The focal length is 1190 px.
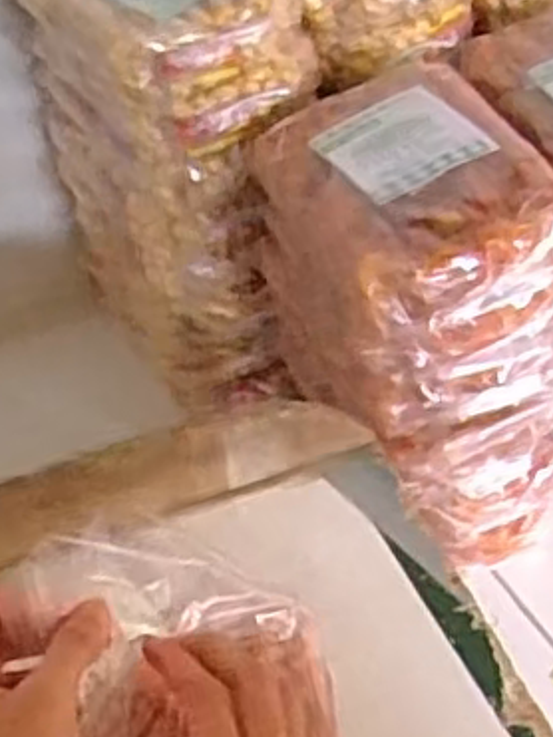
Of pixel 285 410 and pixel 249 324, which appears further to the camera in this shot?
pixel 249 324

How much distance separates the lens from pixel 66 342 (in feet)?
3.756

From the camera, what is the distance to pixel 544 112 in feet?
2.760

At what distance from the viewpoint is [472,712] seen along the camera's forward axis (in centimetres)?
70.1

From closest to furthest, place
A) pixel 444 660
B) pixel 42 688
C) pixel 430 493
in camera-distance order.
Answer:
pixel 42 688 → pixel 444 660 → pixel 430 493

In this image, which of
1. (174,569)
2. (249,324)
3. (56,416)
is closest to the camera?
(174,569)

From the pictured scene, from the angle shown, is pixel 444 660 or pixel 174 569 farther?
pixel 444 660

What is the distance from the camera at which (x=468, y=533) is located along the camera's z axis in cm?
93.9

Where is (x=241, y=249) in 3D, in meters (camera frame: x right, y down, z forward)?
(-0.029, -0.100, 0.997)

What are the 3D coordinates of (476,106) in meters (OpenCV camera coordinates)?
(0.140, -0.184, 0.822)

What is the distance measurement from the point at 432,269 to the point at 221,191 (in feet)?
0.818

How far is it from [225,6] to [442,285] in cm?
27.0

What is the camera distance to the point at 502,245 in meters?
0.723

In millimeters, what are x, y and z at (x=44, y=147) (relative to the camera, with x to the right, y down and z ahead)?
(-212, -203, 1109)

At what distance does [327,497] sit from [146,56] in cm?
32.8

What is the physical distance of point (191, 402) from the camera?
106.6 cm

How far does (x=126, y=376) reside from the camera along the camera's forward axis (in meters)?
1.152

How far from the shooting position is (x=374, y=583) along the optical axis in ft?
2.493

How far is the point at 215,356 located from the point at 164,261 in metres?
0.103

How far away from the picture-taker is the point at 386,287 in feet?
2.387

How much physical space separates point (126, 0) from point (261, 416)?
30.4cm

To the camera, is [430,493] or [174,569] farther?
[430,493]

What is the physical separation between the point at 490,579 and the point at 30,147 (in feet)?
1.812
